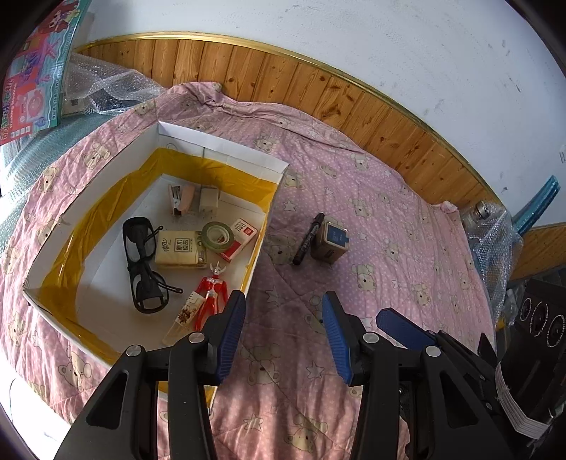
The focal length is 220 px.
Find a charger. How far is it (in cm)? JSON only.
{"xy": [209, 200], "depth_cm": 33.9}
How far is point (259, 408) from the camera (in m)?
0.215
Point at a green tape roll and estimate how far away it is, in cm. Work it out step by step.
Location: (218, 235)
Edge pixels: (202, 228), (232, 244)
Size in the image = √((232 − 202)² + (244 − 228)²) = 34 px
True size ≈ 4.9 cm
Distance = focal length × true size / size in the image = 220 × 4.9 / 34 = 31.7 cm
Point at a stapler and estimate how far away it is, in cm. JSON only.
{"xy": [180, 200], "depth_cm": 31.9}
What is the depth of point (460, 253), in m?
0.545
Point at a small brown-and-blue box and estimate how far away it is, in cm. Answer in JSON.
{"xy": [331, 241], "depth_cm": 34.3}
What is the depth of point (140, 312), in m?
0.210
